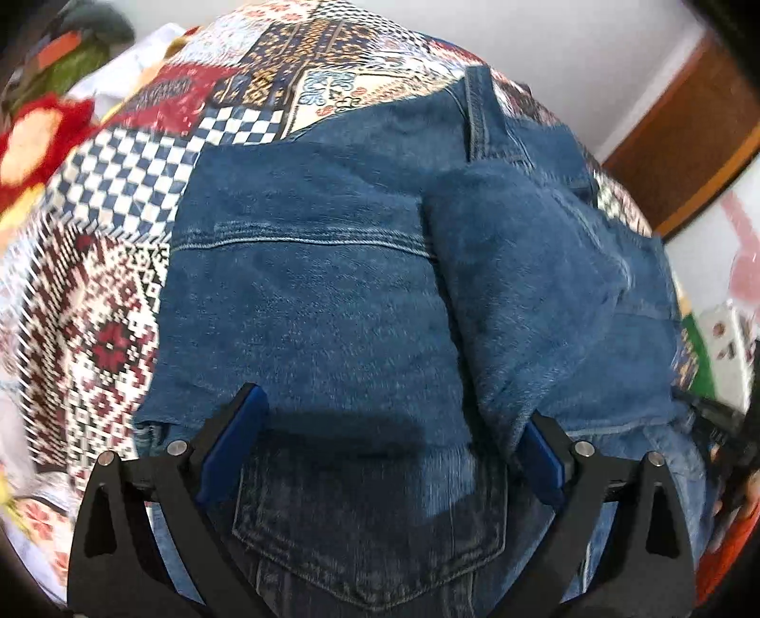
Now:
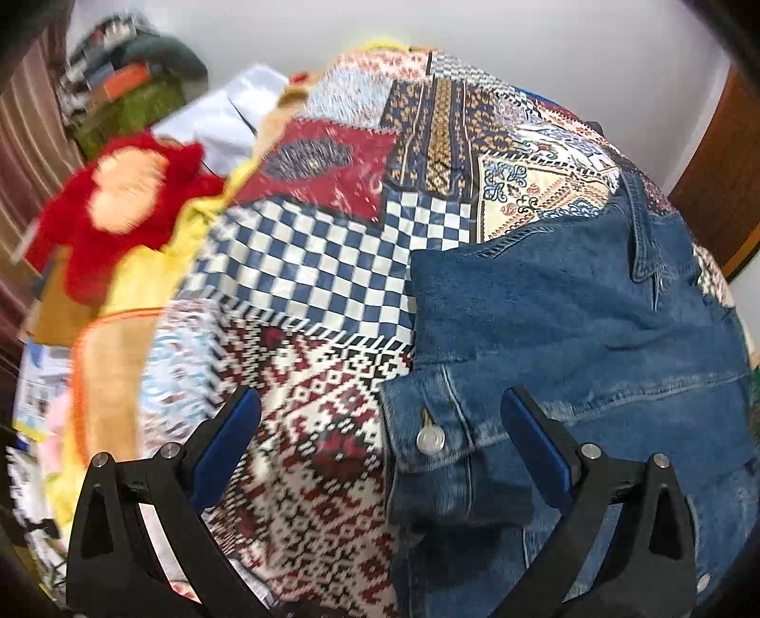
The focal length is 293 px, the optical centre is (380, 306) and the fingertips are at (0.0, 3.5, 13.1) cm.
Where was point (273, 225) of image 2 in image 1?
[101, 148]
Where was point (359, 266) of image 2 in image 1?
[163, 175]
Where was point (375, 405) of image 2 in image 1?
[141, 296]
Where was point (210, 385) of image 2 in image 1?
[30, 278]
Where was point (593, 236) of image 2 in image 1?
[405, 116]
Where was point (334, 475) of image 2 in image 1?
[107, 366]
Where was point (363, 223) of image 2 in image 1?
[173, 137]
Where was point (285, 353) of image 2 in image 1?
[92, 255]
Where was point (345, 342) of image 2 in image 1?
[136, 241]
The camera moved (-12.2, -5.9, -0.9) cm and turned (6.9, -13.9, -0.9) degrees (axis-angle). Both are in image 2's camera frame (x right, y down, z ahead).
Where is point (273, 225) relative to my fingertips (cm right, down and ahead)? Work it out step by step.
Match in image 1: (101, 148)
Lens distortion: too large to triangulate
Depth by eye ≈ 21.9 cm
Right of the camera ≈ -8.7 cm
Down from the camera ≈ -6.6 cm
Offset = (right, down, depth) - fingertips = (-8.7, -6.6, 21.9) - (0.0, 3.5, 13.1) = (-8.7, -10.1, 8.8) cm
Between the fingers? no
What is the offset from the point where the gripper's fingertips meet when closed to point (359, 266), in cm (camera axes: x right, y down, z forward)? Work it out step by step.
Match in image 1: (163, 175)
Lens distortion: too large to triangulate
Depth by eye ≈ 24.6 cm
Right of the camera = (x - centre x) · depth / focal length = (359 - 380) · 24.6 / 293 = -1.8 cm
Down from the camera = (y - centre y) · depth / focal length = (266 - 306) · 24.6 / 293 = -3.4 cm
Offset = (right, down, depth) - fingertips = (-1.8, -3.4, 24.6) - (0.0, 3.5, 13.1) = (-1.8, -6.9, 11.5) cm
Between the fingers? no
